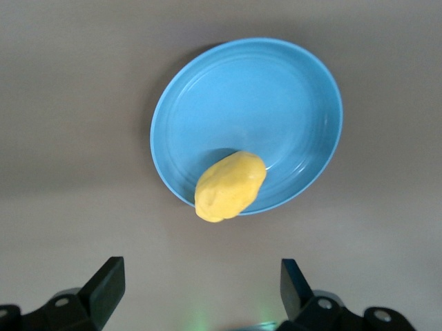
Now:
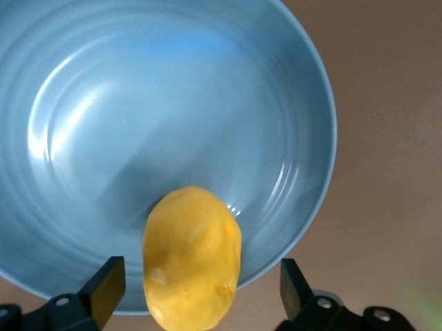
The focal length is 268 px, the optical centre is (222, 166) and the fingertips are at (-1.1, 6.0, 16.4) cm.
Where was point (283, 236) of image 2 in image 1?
[283, 195]
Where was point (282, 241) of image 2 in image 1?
[281, 197]
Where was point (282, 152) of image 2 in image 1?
[303, 149]
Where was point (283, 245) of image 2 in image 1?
[280, 200]
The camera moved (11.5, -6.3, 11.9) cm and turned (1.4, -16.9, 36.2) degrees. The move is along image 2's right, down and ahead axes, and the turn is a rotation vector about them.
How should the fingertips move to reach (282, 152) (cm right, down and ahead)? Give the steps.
In image 1: (303, 149)
Lens distortion: small
With the camera's turn undone = (303, 149) rotated by (-1.4, 16.9, -36.2) degrees = (366, 77)
Shift in x = 366 − 282 = 84 px
Pixels from centre = 366 − 222 = 144 px
Depth = (focal length × move right − pixels from centre × move ahead) / shift = (268 × 11.5 − 144 × 11.9) / 84 = (3082 − 1713.6) / 84 = 1368.4 / 84 = 16.3 cm
Right of the camera = (x − centre x) × depth / focal length = (282 − 222) × 16.3 / 268 = 3.6 cm
Down from the camera = (y − centre y) × depth / focal length = (152 − 166) × 16.3 / 268 = -0.9 cm
From the fingertips = (right, down, depth) − fingertips = (3.6, -0.9, 16.3) − (-1.1, 6.0, 16.4) = (4.7, -6.9, -0.1) cm
Is that point where the fingertips would close? no
